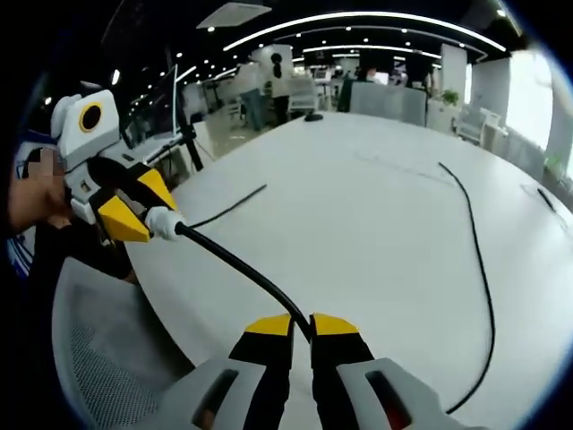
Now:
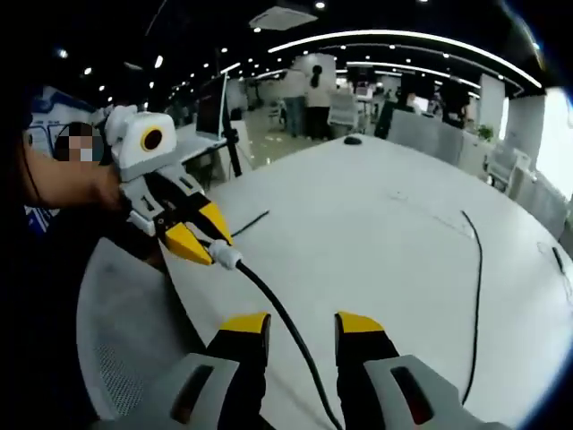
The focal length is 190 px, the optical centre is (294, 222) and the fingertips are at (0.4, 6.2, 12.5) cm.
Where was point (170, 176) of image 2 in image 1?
[113, 155]
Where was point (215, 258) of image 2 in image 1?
[152, 229]
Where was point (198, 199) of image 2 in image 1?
[138, 169]
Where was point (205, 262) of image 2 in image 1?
[143, 237]
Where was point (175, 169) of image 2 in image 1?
[117, 148]
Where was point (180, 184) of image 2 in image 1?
[121, 160]
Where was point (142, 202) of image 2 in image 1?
[82, 188]
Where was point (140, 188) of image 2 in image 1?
[81, 174]
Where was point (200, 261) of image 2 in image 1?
[139, 237]
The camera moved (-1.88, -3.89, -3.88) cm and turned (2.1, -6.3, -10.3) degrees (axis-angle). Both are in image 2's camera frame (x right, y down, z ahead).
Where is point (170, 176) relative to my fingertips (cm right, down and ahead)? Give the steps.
Same point in image 1: (113, 155)
Lens distortion: too large to triangulate
Depth by eye: about 17.5 cm
Right of the camera: about -13.9 cm
Down from the camera: about -5.2 cm
From the fingertips = (right, down, depth) - fingertips = (-13.9, -5.2, 17.5) - (0.4, 6.2, 12.5) = (-14.3, -11.4, 5.0) cm
Between the fingers? no
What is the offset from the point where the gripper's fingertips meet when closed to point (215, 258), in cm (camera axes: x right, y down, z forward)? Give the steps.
Same point in image 1: (152, 229)
Lens distortion: too large to triangulate
Depth by eye: about 15.4 cm
Right of the camera: about -7.0 cm
Down from the camera: about 3.1 cm
From the fingertips = (right, down, depth) - fingertips = (-7.0, 3.1, 15.4) - (0.4, 6.2, 12.5) = (-7.4, -3.1, 2.9) cm
Between the fingers? no
